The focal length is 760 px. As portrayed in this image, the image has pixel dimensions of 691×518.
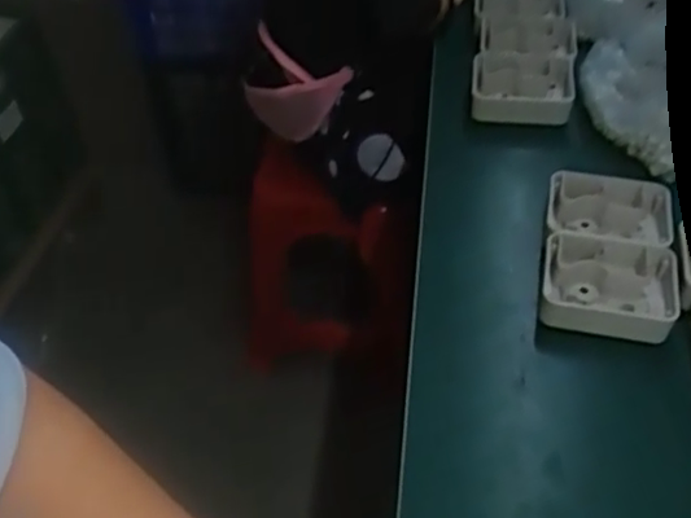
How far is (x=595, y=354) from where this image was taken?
0.732 meters

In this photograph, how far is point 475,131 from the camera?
94.8 centimetres

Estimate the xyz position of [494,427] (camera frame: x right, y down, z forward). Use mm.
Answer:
(136, 154, 694)

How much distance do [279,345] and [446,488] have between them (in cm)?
81.3

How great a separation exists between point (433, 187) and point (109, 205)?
1087 millimetres

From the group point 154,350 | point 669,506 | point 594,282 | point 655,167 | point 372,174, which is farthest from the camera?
point 154,350

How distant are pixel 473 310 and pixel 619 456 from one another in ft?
0.647

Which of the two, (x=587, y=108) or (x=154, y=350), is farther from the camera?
(x=154, y=350)

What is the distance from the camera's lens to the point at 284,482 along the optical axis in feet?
4.782

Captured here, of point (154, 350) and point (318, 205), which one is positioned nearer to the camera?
point (318, 205)

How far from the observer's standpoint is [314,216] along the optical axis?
1272 mm

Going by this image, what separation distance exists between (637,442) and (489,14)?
0.640 meters

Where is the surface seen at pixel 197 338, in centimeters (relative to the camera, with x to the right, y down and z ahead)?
(-27.8, 15.0, 143.4)

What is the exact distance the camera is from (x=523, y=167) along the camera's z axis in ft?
2.979

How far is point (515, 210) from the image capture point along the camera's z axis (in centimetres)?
86.2

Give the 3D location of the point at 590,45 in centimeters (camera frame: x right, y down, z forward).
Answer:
(30.6, -26.6, 94.7)

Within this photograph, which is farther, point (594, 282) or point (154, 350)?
point (154, 350)

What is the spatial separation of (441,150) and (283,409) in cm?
71.3

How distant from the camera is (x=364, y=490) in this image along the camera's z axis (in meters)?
0.873

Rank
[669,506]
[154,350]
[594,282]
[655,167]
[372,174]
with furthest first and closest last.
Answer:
[154,350]
[372,174]
[655,167]
[594,282]
[669,506]

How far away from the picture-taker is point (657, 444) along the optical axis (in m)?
0.658

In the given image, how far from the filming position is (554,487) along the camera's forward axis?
653 mm

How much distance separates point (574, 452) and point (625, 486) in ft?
0.164
